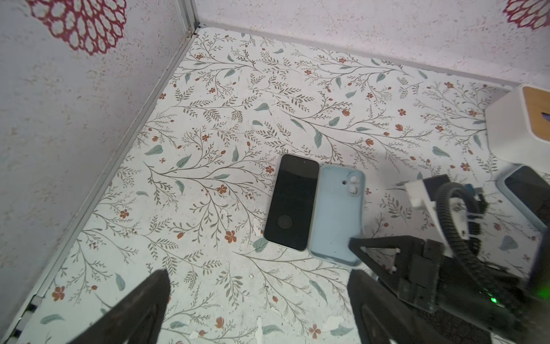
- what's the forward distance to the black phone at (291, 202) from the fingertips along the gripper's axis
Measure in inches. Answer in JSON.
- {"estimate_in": 7.9}
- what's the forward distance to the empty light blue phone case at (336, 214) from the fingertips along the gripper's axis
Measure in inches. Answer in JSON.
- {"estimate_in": 7.3}
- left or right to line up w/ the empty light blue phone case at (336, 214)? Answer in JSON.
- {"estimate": "right"}
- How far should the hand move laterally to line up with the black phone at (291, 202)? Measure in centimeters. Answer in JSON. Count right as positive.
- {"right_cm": 4.9}
